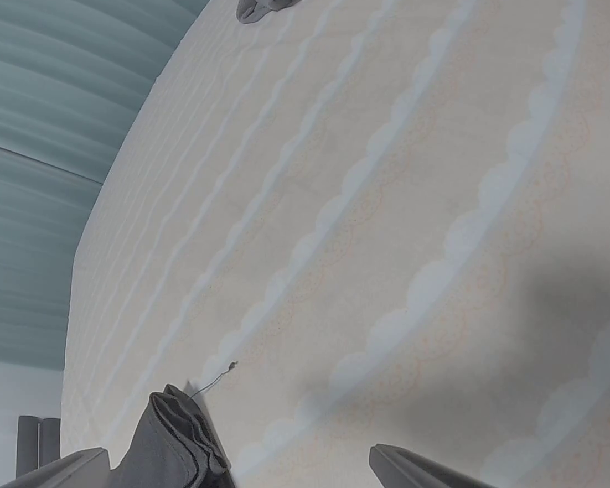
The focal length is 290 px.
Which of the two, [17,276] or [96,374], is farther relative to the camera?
[17,276]

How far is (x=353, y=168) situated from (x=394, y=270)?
7.3 centimetres

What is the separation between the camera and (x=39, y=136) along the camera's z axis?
3.305 feet

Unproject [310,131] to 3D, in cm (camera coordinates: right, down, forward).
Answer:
(0.6, -8.7, 22.6)

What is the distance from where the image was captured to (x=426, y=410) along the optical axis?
0.108 m

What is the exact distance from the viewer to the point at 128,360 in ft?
0.988

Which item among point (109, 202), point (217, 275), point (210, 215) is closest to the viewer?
point (217, 275)

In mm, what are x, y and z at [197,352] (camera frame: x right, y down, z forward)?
(-88, 89, 216)

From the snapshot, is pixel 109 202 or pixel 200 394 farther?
pixel 109 202

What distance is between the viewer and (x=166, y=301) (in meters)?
0.280

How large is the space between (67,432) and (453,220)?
82.6 centimetres

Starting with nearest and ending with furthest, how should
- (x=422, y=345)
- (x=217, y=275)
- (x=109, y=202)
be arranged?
1. (x=422, y=345)
2. (x=217, y=275)
3. (x=109, y=202)

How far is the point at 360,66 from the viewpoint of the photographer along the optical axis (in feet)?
0.714

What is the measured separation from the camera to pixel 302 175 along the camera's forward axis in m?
0.214

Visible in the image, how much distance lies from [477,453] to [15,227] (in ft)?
6.285

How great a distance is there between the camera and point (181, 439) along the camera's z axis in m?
0.157

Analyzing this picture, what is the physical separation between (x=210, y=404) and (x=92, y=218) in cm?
118.7

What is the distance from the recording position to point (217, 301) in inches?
8.80

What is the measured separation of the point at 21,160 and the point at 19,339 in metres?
1.336

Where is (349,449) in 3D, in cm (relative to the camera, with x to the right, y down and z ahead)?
(2.6, 9.6, 11.7)

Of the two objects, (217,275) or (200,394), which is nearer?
(200,394)

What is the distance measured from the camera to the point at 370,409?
0.399 feet

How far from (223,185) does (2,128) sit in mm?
1519
